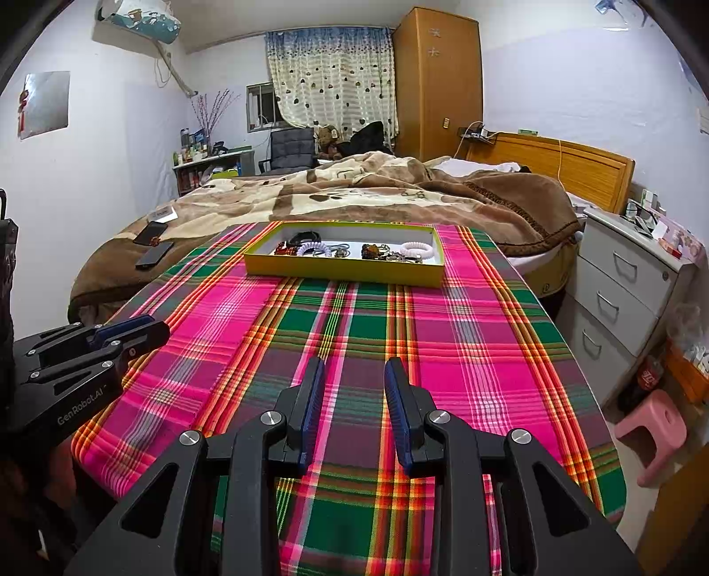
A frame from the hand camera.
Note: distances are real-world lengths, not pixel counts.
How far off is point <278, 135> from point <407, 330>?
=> 2748 mm.
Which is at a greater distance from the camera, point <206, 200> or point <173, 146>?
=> Point <173, 146>.
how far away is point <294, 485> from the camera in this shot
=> 142 mm.
